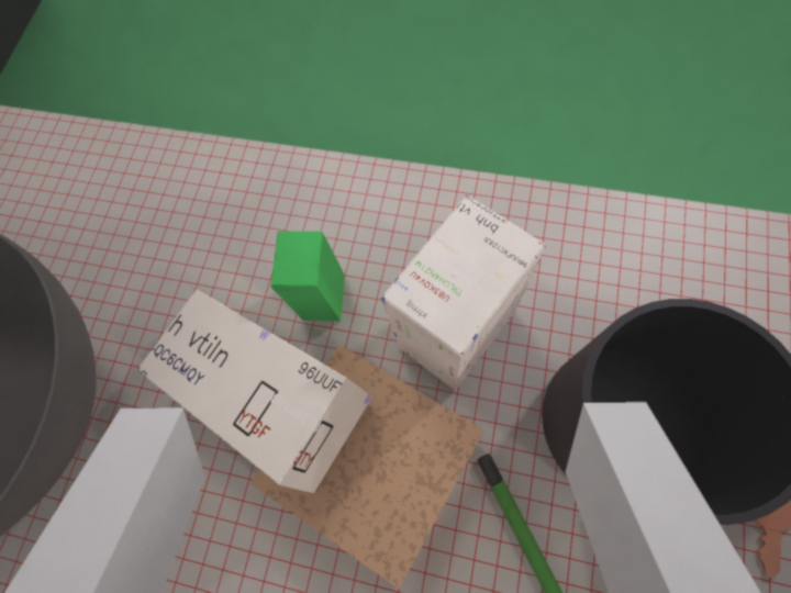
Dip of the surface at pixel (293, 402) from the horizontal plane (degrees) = 17°
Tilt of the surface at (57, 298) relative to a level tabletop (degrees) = 85°
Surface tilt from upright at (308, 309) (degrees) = 0°
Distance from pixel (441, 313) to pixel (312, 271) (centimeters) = 7.0 centimetres
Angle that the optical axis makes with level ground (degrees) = 71°
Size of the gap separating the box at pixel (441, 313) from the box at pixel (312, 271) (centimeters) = 3.6 centimetres
